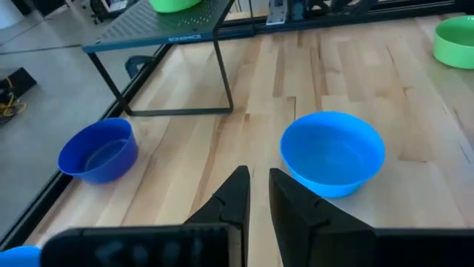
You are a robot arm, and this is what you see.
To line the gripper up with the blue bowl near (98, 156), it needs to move 260 mm to the left.
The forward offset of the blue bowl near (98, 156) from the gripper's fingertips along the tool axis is 286 mm.
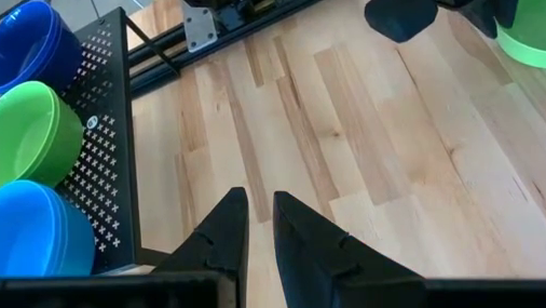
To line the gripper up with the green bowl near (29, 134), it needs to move 246 mm to the left.
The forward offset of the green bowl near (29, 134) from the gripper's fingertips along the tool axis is 287 mm.
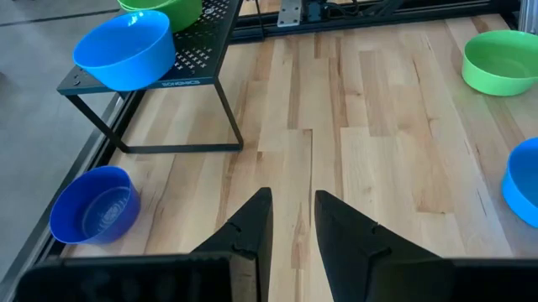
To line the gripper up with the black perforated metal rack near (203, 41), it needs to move 105 mm to the left.
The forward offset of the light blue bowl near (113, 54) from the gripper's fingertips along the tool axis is 289 mm.
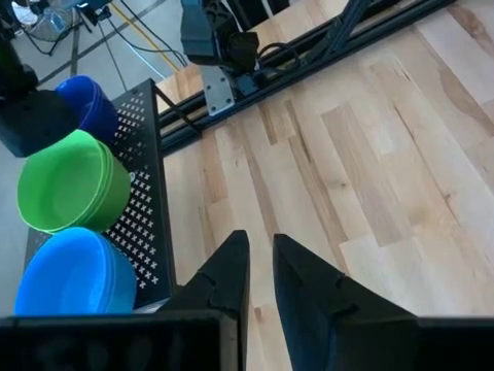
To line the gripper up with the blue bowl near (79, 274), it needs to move 179 mm to the left.
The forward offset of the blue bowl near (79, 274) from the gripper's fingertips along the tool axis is 214 mm.
